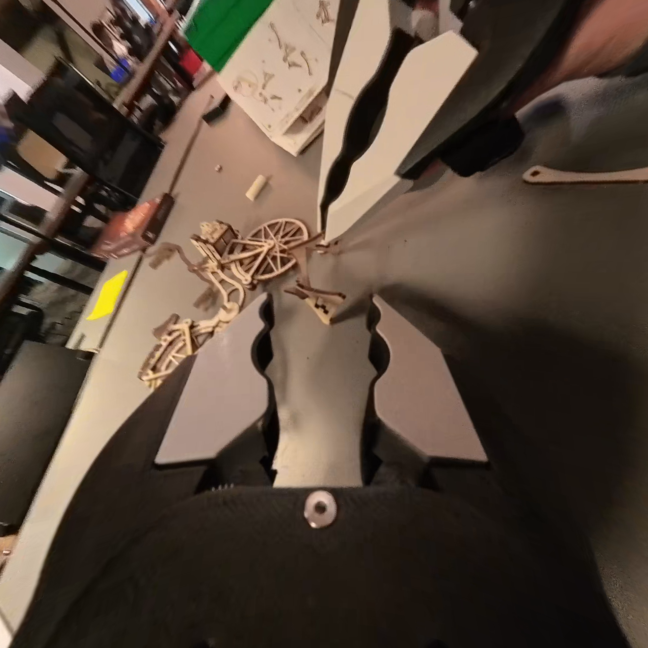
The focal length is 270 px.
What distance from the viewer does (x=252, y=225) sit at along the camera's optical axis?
0.28 metres

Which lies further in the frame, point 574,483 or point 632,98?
point 632,98

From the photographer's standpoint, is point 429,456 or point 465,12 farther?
point 465,12

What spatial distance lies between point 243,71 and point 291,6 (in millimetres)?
81

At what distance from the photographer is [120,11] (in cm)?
229.7

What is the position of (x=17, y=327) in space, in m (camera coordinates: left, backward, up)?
(2.373, -2.106, -0.027)

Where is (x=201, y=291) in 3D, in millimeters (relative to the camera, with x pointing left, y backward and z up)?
(129, -288, 34)

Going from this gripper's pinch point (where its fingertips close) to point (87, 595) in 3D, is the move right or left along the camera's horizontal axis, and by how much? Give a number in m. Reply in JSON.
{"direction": "left", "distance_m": 0.037}

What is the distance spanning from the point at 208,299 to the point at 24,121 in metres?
2.02

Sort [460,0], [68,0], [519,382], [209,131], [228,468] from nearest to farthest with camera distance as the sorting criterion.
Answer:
1. [228,468]
2. [460,0]
3. [519,382]
4. [209,131]
5. [68,0]

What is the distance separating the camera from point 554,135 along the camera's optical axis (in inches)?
5.53

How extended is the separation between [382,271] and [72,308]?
4536mm

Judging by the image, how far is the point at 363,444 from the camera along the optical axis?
0.14 m

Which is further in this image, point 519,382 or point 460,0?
point 519,382

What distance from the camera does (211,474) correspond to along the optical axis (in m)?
0.06

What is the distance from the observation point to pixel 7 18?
4155 mm

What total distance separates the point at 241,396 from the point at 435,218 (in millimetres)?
149

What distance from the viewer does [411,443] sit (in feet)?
0.21

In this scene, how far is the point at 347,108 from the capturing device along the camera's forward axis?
0.12 metres

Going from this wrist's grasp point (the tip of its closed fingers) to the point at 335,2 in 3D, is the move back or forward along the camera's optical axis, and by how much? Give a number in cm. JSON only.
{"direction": "forward", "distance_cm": 14.1}

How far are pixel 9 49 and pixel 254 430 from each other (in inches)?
311.84

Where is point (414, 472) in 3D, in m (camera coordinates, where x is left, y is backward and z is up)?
(-0.022, -0.066, -0.036)

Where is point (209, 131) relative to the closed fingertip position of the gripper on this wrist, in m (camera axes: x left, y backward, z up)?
(0.211, -0.347, 0.338)

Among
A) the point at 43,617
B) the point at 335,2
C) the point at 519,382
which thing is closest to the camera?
the point at 43,617

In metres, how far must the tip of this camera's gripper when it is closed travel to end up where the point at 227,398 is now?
0.09

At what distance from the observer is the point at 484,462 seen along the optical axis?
0.203 ft

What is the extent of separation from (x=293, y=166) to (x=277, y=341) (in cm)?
19.3
